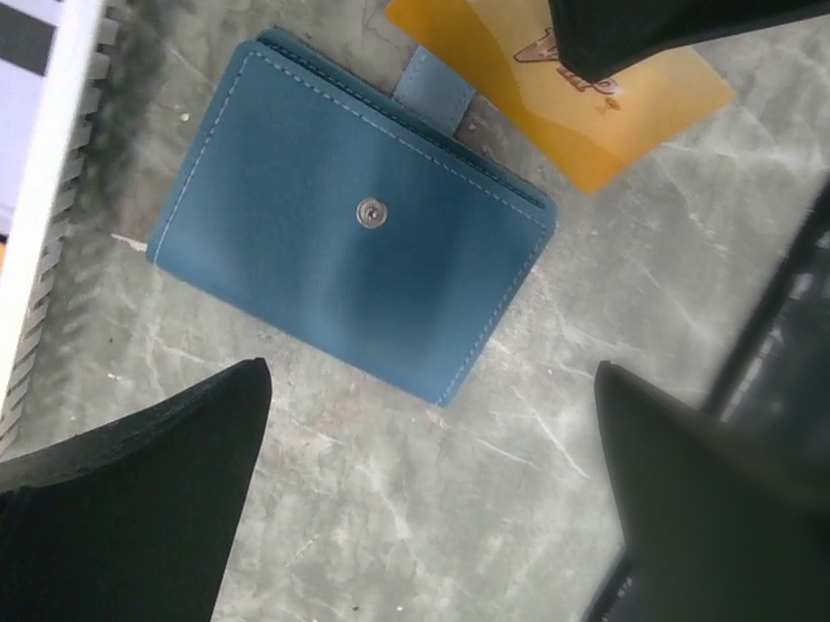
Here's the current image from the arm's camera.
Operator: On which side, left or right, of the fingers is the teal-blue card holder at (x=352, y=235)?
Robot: left
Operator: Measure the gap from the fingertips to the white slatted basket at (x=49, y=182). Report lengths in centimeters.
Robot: about 10.2 cm
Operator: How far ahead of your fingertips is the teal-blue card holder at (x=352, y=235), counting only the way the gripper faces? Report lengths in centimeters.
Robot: about 4.5 cm
